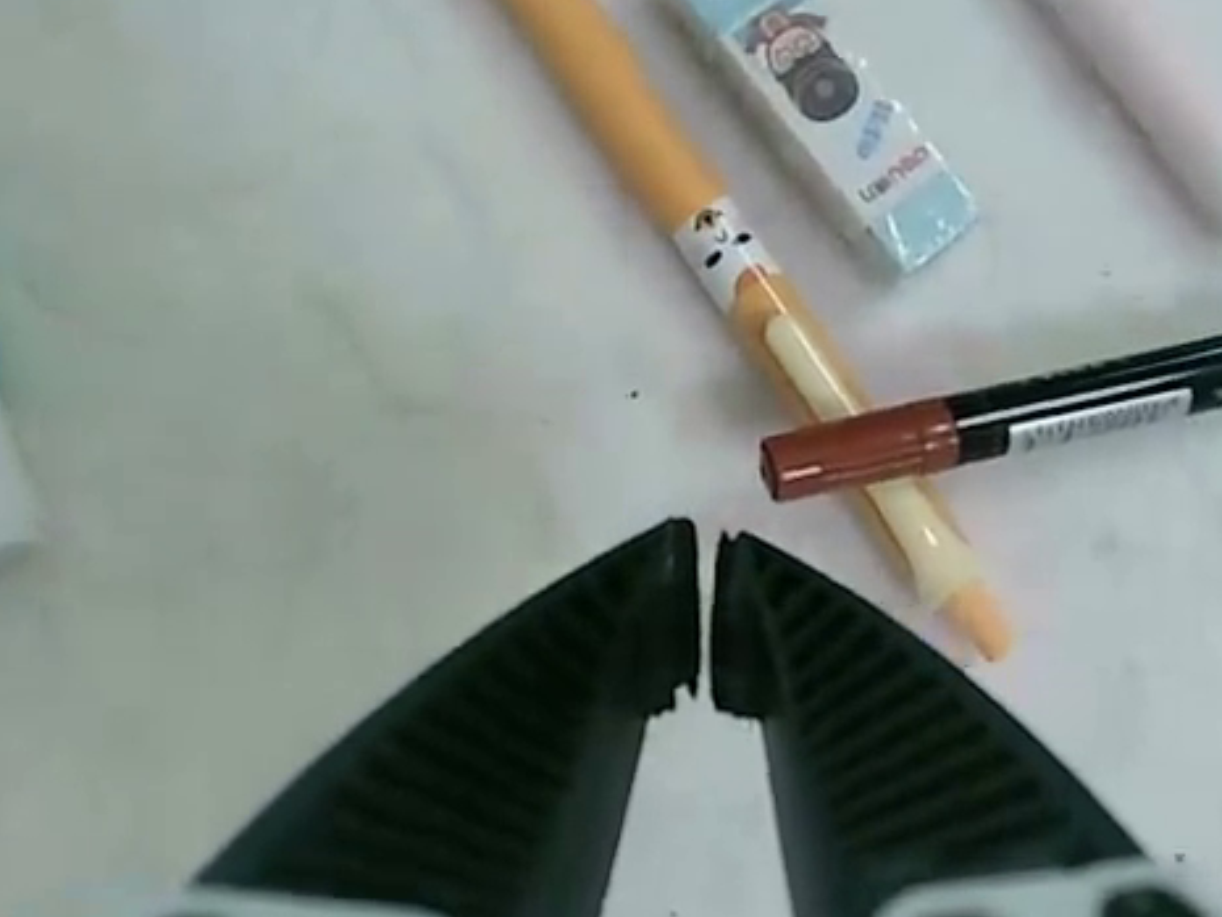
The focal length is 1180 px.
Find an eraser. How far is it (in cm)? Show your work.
Position in the image: (886, 185)
Edge pixels: (762, 123), (859, 50)
Apparent span = sqrt((859 - 762)^2 + (123 - 50)^2) = 121 px
Actual span: about 1.7 cm
Depth = focal length * actual span / apparent span = 1180 * 1.7 / 121 = 16.6 cm
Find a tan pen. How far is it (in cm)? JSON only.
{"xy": [592, 64], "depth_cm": 16.6}
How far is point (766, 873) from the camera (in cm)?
16.9
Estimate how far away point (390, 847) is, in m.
0.09
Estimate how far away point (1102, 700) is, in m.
0.18
